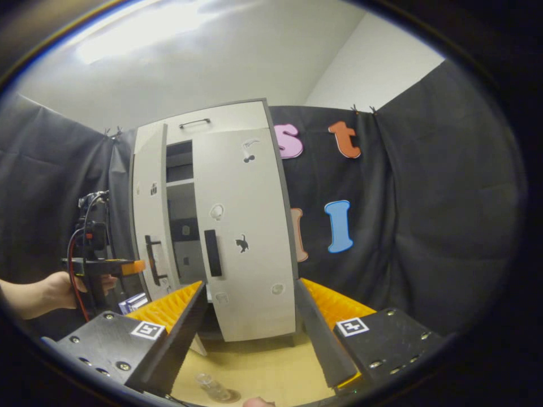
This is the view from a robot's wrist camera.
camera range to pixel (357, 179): 99 cm.
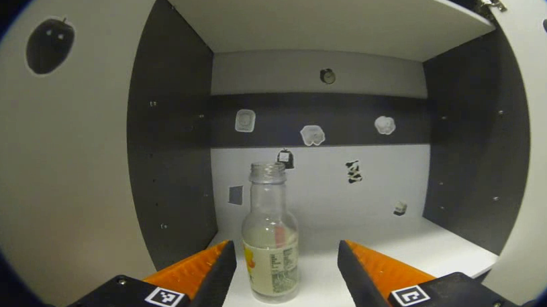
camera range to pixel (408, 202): 39 cm.
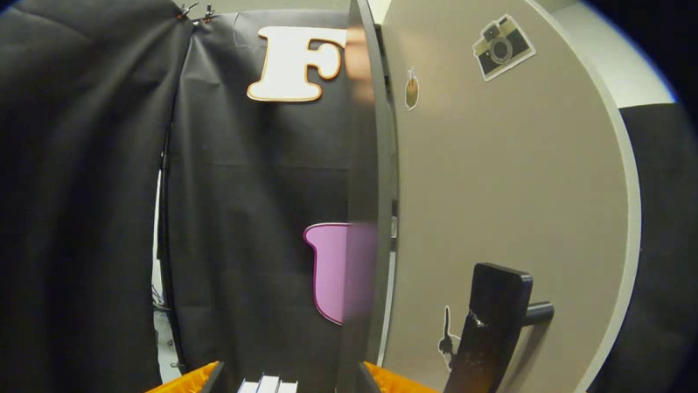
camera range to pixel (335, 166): 64 cm.
